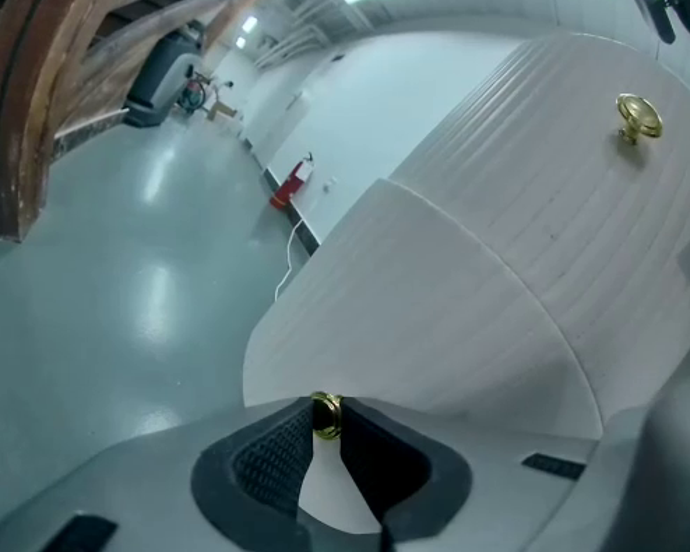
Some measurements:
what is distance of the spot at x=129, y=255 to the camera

I'd say 40.7 cm.

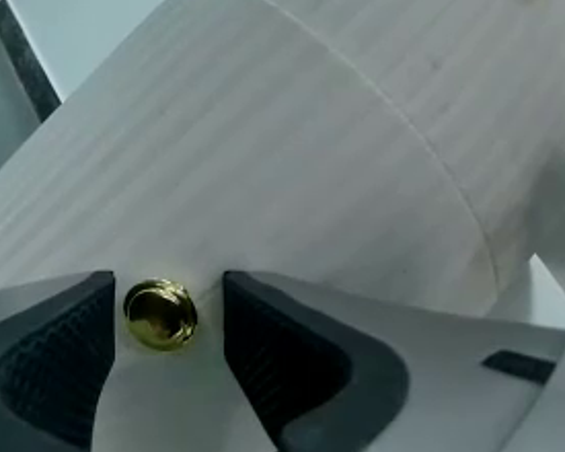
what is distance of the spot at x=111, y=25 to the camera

I'd say 64.7 cm.

